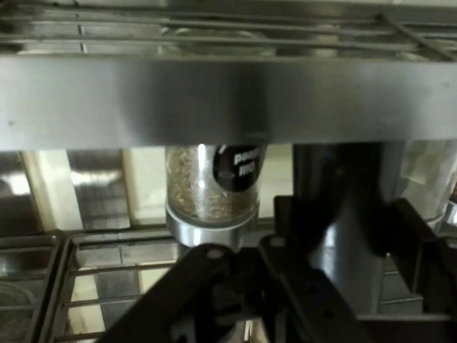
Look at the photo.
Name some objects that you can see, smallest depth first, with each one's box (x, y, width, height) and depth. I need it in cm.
round glass jar: [166, 145, 98, 82]; 16.6 cm
glass spice jar: [160, 28, 115, 219]; 16.9 cm

